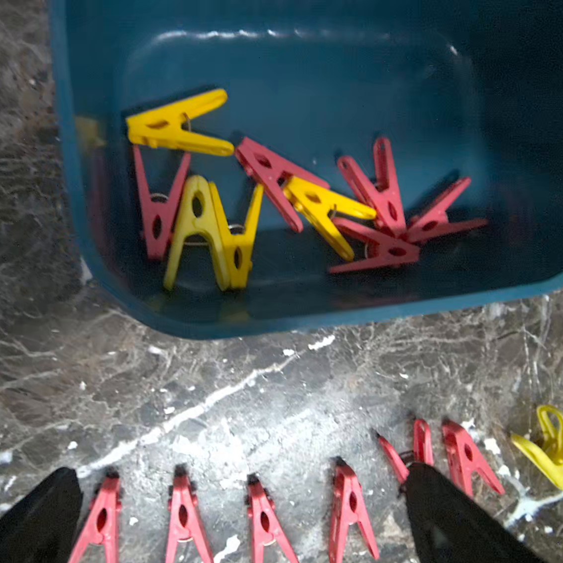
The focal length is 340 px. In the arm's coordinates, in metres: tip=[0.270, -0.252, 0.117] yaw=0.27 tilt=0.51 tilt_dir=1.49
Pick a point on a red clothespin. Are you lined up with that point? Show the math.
Red clothespin: pixel (98, 533)
Going straight down, the gripper lands at: (206, 383)
Error right in the picture: about -0.058 m
Error up in the picture: about -0.068 m
Picture right, in the arm's axes = (cos(yaw), sin(yaw)) = (cos(0.27), sin(0.27)) = (0.964, 0.267)
Picture up, in the arm's axes = (-sin(yaw), cos(yaw)) = (-0.267, 0.964)
Move = error right * picture right + error up * picture up = -0.058 * (0.964, 0.267) + (-0.068) * (-0.267, 0.964) = (-0.038, -0.081) m
Target = tip + move = (0.270, -0.252) + (-0.038, -0.081) = (0.232, -0.333) m
Distance to move = sqrt((-0.038)^2 + (-0.081)^2) = 0.089 m
Lined up (within 0.02 m)? 0.089 >= 0.02, so no
